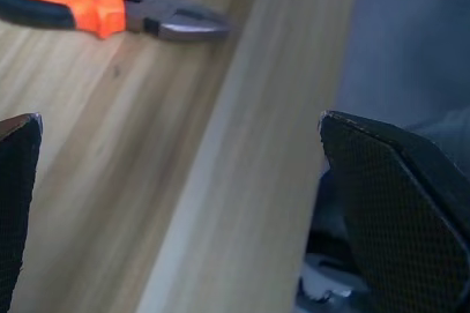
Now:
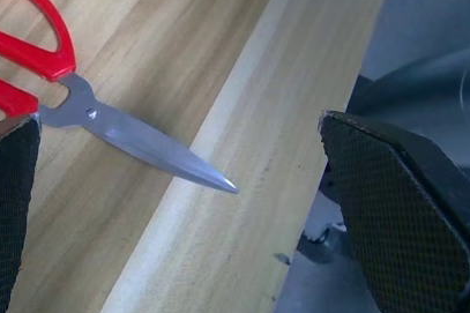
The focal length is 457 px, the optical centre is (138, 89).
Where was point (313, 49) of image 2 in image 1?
[256, 201]
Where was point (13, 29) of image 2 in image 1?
out of view
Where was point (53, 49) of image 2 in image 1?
out of view
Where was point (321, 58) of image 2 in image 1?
[266, 212]
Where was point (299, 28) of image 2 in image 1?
[238, 175]
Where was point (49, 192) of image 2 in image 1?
out of view
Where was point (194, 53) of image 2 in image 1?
[117, 232]
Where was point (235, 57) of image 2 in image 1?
[165, 228]
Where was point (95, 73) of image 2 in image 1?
out of view
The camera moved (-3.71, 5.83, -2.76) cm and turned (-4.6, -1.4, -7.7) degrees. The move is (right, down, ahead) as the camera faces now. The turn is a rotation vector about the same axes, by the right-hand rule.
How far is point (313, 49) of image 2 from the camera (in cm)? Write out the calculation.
In image 1: (256, 201)
Lens distortion: small
With the camera's turn undone = (256, 201) rotated by (4.6, 1.4, 7.7) degrees = (252, 179)
Shift in y = 179 - 49 = 130 px
Pixels from centre = 179 - 89 = 90 px
Depth = (focal length · move down - pixels from centre · move ahead) / shift = (457 · 5.83 - 90 · (-2.76)) / 130 = (2664.31 - (-248.4)) / 130 = 2912.71 / 130 = 22.4 cm
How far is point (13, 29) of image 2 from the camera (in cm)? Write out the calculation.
In image 1: out of view, so can't triangulate
Estimated depth ≈ 21.3 cm
